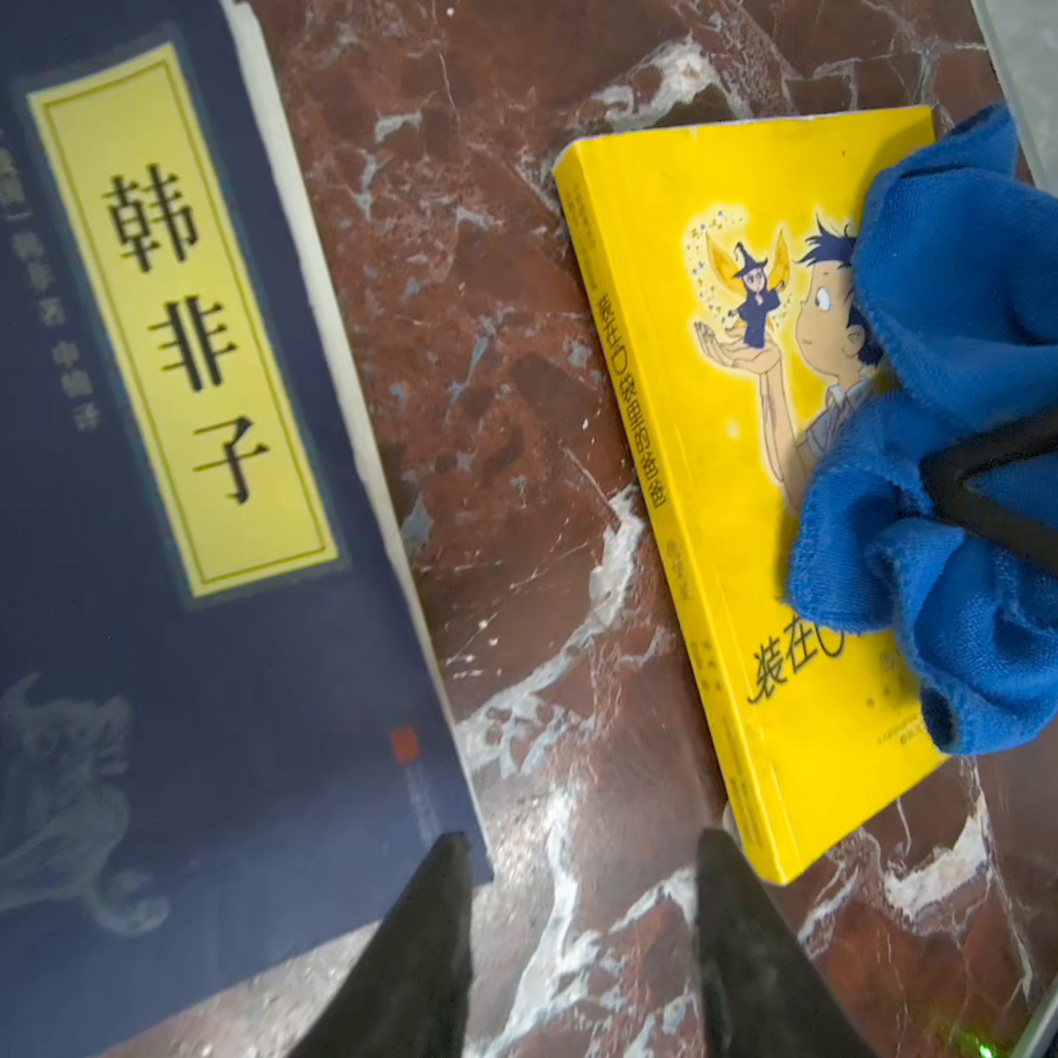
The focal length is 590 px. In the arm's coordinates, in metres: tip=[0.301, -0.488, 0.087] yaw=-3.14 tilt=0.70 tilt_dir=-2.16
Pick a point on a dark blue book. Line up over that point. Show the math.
Dark blue book: at (102, 769)
Where the gripper would land: (469, 746)
Offset right in the picture ≈ -0.080 m
Offset up in the picture ≈ 0.006 m (measured in the arm's xy plane; from this camera angle, the point appears below the landing spot)
Picture right, in the arm's axes = (cos(yaw), sin(yaw)) = (cos(-3.14), sin(-3.14)) = (-1.000, -0.002)
Picture up, in the arm's axes = (-sin(yaw), cos(yaw)) = (0.002, -1.000)
Move = offset right * picture right + offset up * picture up = -0.080 * (-1.000, -0.002) + 0.006 * (0.002, -1.000) = (0.080, -0.006) m
Goal = tip + move = (0.301, -0.488) + (0.080, -0.006) = (0.381, -0.494) m
Distance to move = sqrt(0.080^2 + (-0.006)^2) = 0.080 m
Lined up to begin with (within 0.02 m)? 0.080 >= 0.02, so no
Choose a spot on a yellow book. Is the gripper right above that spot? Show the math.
Yellow book: at (713, 214)
Where the gripper would land: (469, 746)
Offset right in the picture ≈ 0.069 m
Offset up in the picture ≈ 0.149 m
Picture right, in the arm's axes = (cos(yaw), sin(yaw)) = (cos(-3.14), sin(-3.14)) = (-1.000, -0.002)
Picture up, in the arm's axes = (-sin(yaw), cos(yaw)) = (0.002, -1.000)
Move = offset right * picture right + offset up * picture up = 0.069 * (-1.000, -0.002) + 0.149 * (0.002, -1.000) = (-0.069, -0.149) m
Goal = tip + move = (0.301, -0.488) + (-0.069, -0.149) = (0.232, -0.637) m
Distance to move = sqrt((-0.069)^2 + (-0.149)^2) = 0.164 m
Lined up (within 0.02 m)? 0.164 >= 0.02, so no
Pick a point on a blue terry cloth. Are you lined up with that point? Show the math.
Blue terry cloth: at (1013, 299)
Where the gripper would land: (469, 746)
Offset right in the picture ≈ 0.191 m
Offset up in the picture ≈ 0.140 m
Picture right, in the arm's axes = (cos(yaw), sin(yaw)) = (cos(-3.14), sin(-3.14)) = (-1.000, -0.002)
Picture up, in the arm's axes = (-sin(yaw), cos(yaw)) = (0.002, -1.000)
Move = offset right * picture right + offset up * picture up = 0.191 * (-1.000, -0.002) + 0.140 * (0.002, -1.000) = (-0.191, -0.140) m
Goal = tip + move = (0.301, -0.488) + (-0.191, -0.140) = (0.110, -0.628) m
Distance to move = sqrt((-0.191)^2 + (-0.140)^2) = 0.237 m
Lined up (within 0.02 m)? 0.237 >= 0.02, so no
